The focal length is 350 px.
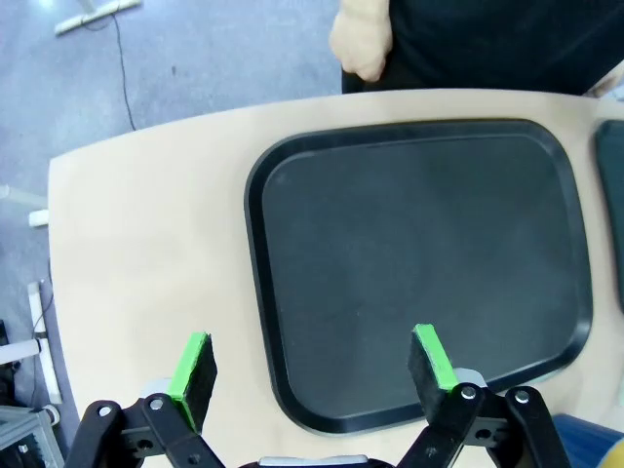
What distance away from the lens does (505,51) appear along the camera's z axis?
31.4 cm

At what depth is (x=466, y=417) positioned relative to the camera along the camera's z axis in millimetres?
81

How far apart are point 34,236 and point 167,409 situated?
1.50 metres

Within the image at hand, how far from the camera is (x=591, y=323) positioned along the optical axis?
0.957 feet

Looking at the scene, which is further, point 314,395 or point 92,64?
point 92,64

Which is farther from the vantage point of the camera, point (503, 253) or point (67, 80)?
point (67, 80)

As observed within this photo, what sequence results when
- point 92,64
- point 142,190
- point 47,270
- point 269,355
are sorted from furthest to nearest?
point 92,64 → point 47,270 → point 142,190 → point 269,355

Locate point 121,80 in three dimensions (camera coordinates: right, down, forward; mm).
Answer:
(-774, -649, 1191)

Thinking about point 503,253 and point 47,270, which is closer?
point 503,253

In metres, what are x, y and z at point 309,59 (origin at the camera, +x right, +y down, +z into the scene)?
(-0.007, -0.678, 1.214)

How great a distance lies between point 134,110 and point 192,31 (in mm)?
410

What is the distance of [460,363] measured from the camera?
29.5cm

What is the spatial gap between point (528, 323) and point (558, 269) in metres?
0.07

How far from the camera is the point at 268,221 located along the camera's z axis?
0.980 ft

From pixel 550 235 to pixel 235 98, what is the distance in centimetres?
114.3

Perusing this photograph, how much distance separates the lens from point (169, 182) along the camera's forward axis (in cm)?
30.2

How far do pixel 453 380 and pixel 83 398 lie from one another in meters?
0.35

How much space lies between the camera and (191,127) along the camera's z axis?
30.7 cm

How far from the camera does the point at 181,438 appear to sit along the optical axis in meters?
0.07

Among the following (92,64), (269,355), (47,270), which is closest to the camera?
(269,355)

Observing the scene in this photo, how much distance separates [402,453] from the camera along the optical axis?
0.950 ft

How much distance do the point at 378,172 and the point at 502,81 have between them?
0.765 ft

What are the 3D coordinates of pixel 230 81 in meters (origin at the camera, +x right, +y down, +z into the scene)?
(-0.300, -0.588, 1.198)
